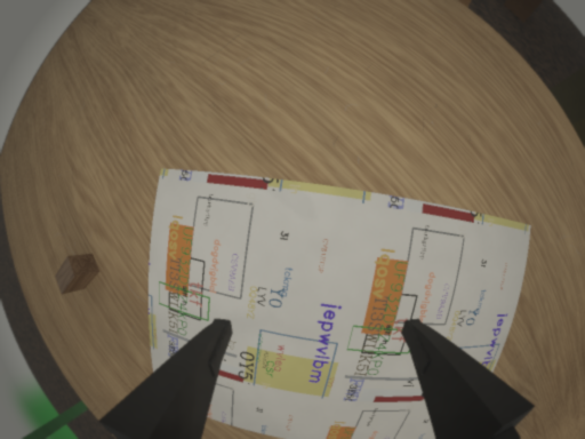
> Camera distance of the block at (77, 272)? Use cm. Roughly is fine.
14cm.
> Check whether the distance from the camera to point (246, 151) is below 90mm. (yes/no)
No.
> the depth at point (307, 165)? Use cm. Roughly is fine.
14cm.
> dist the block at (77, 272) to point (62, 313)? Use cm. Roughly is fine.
13cm.
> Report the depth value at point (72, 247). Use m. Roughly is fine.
0.17m.
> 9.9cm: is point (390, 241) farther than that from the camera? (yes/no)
Yes.
